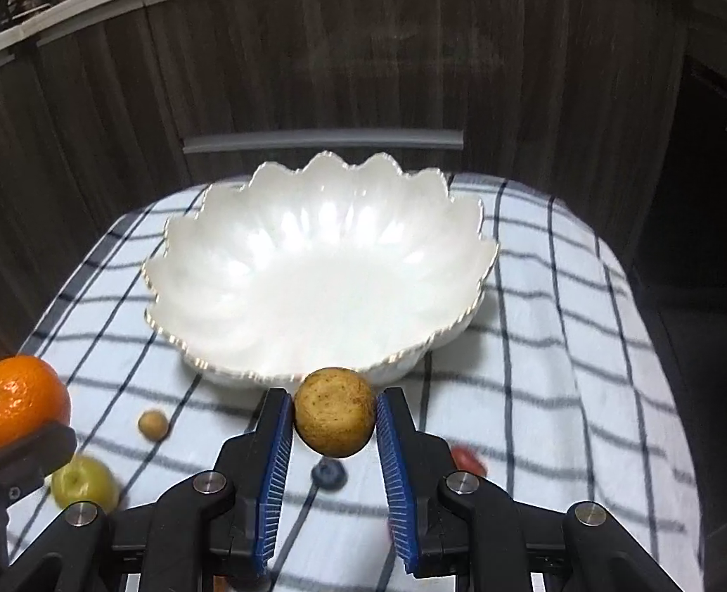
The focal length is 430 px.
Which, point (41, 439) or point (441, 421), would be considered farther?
point (441, 421)

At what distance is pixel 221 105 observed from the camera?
0.769m

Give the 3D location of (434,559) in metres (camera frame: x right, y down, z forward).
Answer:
(0.013, 0.047, 0.066)

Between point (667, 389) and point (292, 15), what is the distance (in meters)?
0.752

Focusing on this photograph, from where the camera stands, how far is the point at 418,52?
0.653 metres

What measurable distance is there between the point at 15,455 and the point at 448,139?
78.8 cm

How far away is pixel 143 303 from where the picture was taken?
388 mm

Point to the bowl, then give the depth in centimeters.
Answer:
(186, 249), 37.3 centimeters

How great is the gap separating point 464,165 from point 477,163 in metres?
0.026

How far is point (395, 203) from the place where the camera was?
1.381 ft

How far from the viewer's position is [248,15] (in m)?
0.633

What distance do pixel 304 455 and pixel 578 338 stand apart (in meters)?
0.228

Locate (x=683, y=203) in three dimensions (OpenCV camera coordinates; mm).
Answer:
(565, -156, 596)

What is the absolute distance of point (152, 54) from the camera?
695mm

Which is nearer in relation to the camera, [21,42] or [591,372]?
[591,372]

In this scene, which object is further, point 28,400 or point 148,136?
point 148,136

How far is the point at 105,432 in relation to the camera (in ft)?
0.929

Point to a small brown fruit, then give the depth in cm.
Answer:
[152,424], 27.4 cm

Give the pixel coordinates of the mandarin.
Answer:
(19, 402)

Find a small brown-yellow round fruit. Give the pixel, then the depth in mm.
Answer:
(335, 411), 115 mm

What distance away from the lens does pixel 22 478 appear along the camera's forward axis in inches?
3.91
